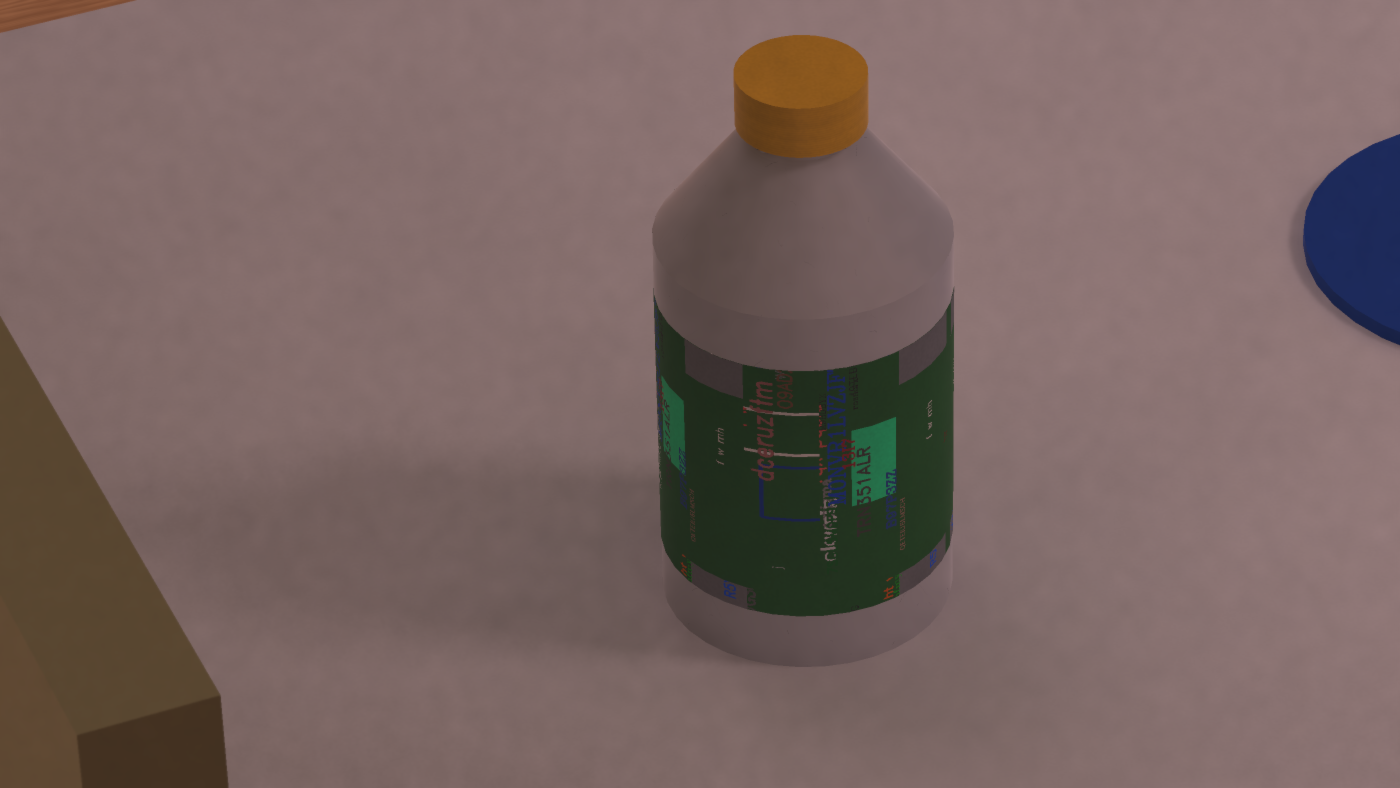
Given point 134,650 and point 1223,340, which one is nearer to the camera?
point 134,650

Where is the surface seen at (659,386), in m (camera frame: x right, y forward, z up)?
(-0.009, 1.375, 0.002)

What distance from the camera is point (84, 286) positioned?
1.520 metres

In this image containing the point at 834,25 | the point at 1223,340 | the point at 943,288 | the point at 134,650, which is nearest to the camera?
the point at 134,650

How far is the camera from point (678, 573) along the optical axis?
4.583 ft

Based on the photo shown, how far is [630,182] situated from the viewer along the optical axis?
1553mm

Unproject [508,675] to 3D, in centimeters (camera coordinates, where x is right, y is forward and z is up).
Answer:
(-4.4, 139.0, -6.5)

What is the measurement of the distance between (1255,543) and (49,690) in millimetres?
663

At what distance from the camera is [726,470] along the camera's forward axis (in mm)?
1363

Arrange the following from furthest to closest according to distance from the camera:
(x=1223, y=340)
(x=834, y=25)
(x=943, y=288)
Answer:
1. (x=834, y=25)
2. (x=1223, y=340)
3. (x=943, y=288)

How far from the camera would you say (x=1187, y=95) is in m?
1.580

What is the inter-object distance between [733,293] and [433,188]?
232 millimetres

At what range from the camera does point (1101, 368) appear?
1.482 metres

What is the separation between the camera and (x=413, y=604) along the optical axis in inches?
55.60

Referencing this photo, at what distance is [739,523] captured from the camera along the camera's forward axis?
4.495ft

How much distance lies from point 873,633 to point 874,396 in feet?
0.222

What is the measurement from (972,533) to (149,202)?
25.3 centimetres

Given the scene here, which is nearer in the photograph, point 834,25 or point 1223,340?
point 1223,340

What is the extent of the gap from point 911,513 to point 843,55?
111 mm

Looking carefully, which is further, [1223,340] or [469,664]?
[1223,340]

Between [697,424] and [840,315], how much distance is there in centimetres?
5.0

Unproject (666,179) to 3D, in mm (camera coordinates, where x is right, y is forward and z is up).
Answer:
(-9, 1553, 55)

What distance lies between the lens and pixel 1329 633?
4.581 ft
